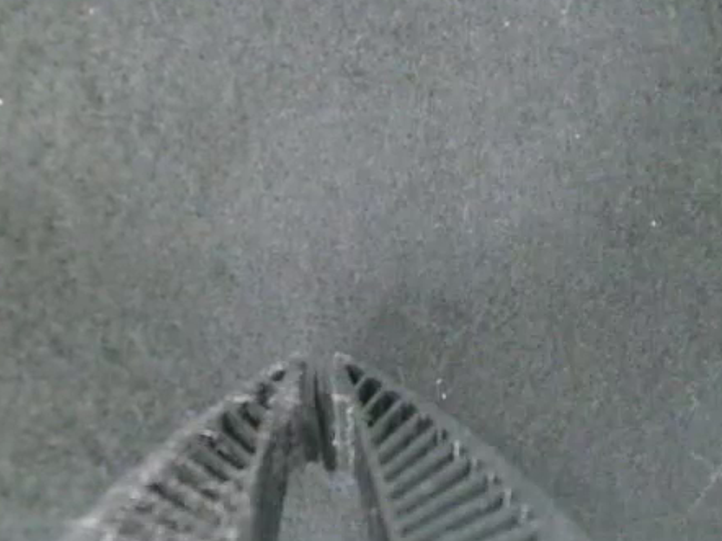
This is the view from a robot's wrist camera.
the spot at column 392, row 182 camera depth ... 0.15 m.
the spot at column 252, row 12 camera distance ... 0.15 m.
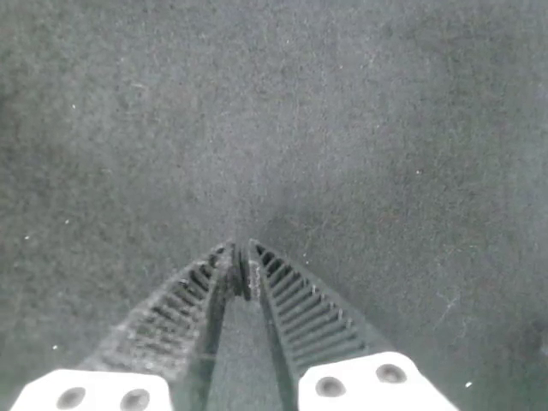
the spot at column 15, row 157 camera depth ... 0.14 m.
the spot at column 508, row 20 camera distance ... 0.16 m.
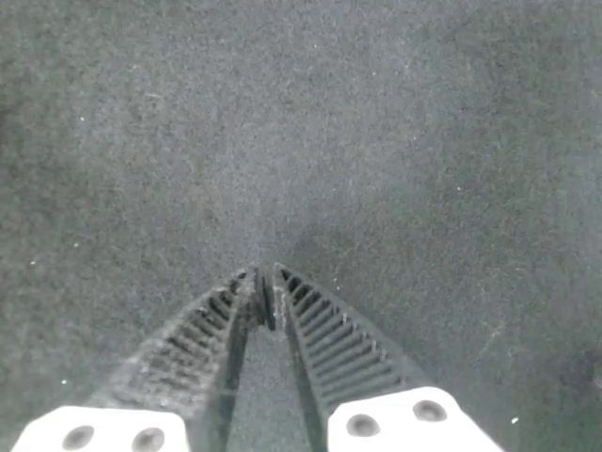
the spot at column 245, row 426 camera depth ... 0.14 m.
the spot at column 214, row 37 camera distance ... 0.15 m.
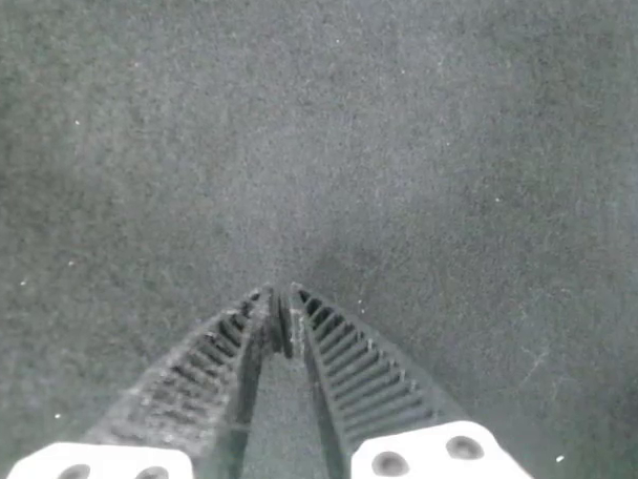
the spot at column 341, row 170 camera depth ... 0.15 m.
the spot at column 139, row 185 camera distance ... 0.15 m.
